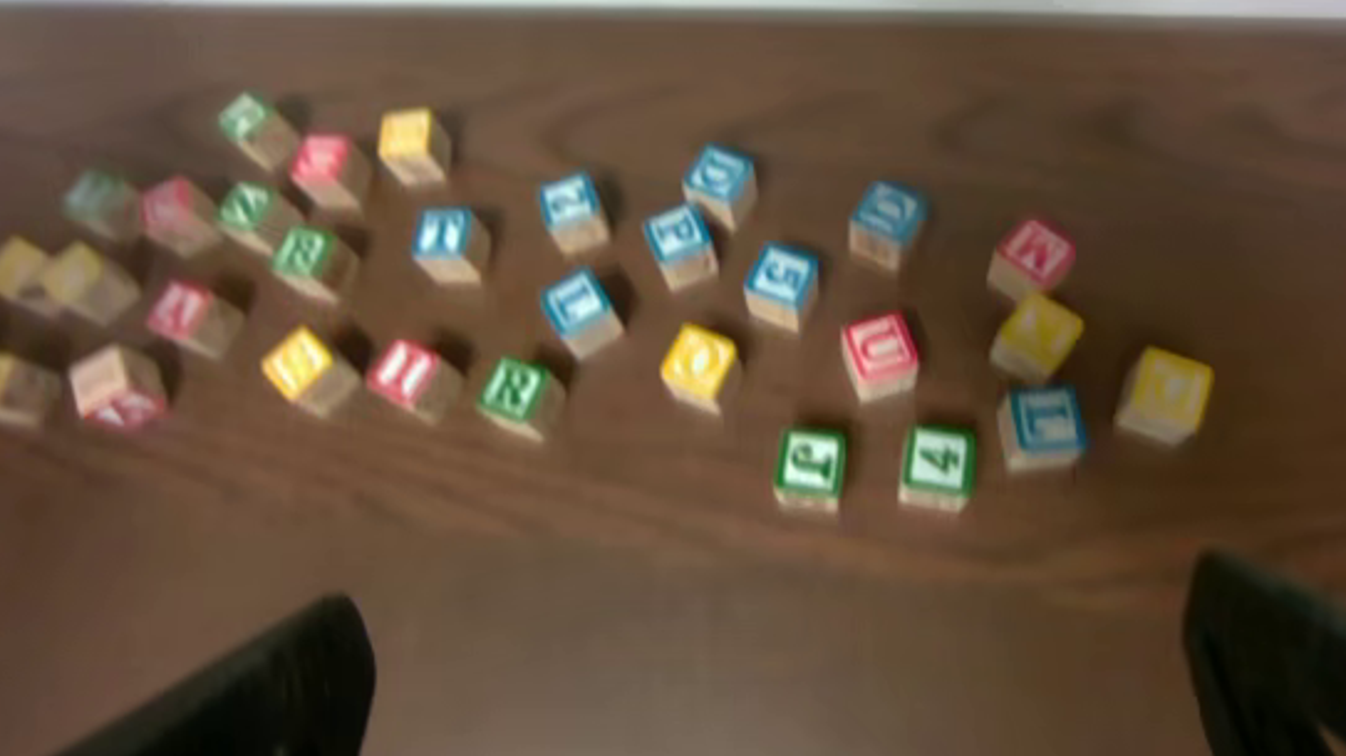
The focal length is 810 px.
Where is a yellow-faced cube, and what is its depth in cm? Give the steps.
Location: (700, 370)
Edges: (687, 403), (714, 334)
Size in pixels = sqrt((714 - 687)^2 + (403 - 334)^2) = 74 px
True size ≈ 3.7 cm
Depth = focal length * true size / size in pixels = 810 * 3.7 / 74 = 40.5 cm
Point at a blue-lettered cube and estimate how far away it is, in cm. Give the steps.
Location: (722, 179)
Edges: (706, 208), (741, 157)
Size in pixels = sqrt((741 - 706)^2 + (208 - 157)^2) = 62 px
True size ≈ 3.5 cm
Depth = focal length * true size / size in pixels = 810 * 3.5 / 62 = 45.7 cm
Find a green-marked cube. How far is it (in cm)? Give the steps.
Location: (943, 449)
Edges: (935, 509), (943, 427)
Size in pixels = sqrt((943 - 935)^2 + (509 - 427)^2) = 82 px
True size ≈ 3.8 cm
Depth = focal length * true size / size in pixels = 810 * 3.8 / 82 = 37.5 cm
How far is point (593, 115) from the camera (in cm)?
50.7
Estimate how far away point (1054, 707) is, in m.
0.350
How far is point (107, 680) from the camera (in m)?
0.401
